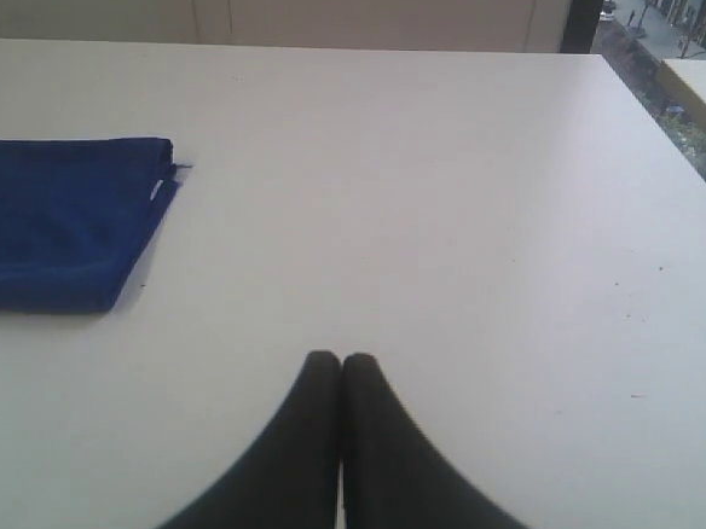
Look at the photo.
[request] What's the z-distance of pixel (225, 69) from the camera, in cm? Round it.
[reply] Its depth is about 62 centimetres.
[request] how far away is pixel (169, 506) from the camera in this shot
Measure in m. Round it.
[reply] Somewhere near 0.26 metres.
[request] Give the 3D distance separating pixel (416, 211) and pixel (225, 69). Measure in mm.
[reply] Around 315 millimetres.
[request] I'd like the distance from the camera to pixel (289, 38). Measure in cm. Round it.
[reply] Depth: 92 centimetres.
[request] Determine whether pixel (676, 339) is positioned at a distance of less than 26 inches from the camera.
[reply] yes
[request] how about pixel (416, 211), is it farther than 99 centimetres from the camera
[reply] no
